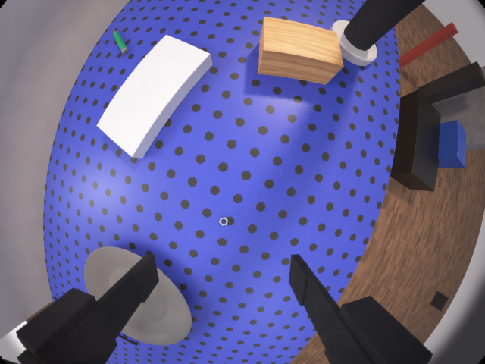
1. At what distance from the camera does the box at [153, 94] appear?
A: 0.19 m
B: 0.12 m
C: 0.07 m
A
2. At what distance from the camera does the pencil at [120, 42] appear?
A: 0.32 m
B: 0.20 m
B
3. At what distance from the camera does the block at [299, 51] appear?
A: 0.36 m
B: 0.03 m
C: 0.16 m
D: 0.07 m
C
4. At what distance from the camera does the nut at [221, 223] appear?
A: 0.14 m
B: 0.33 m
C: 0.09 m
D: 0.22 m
D
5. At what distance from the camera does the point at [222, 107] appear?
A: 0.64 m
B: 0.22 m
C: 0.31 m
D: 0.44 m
B
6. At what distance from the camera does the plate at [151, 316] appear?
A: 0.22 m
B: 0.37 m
A
